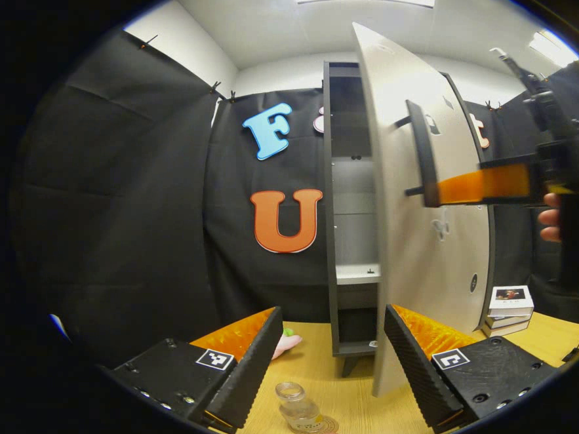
<question>please estimate depth for the dark-framed cabinet seen at (351, 240)
Give it in inches.</question>
<answer>24.5 inches</answer>
<question>please estimate depth for the point at (249, 168)
Give it in inches.</question>
<answer>36.4 inches</answer>
<question>please estimate depth for the point at (288, 101)
Give it in inches.</question>
<answer>36.5 inches</answer>
<question>please estimate depth for the point at (209, 131)
Give it in inches.</question>
<answer>35.4 inches</answer>
<question>please estimate depth for the point at (313, 329)
Give it in inches.</question>
<answer>27.8 inches</answer>
<question>please estimate depth for the point at (236, 142)
Give it in inches.</question>
<answer>37.2 inches</answer>
<question>Can you tell me which is farther away, the point at (201, 139) or the point at (298, 67)?</question>
<answer>the point at (298, 67)</answer>
<question>What's the straight distance from the point at (236, 142) over to the point at (201, 139), in inches?</question>
<answer>6.9 inches</answer>
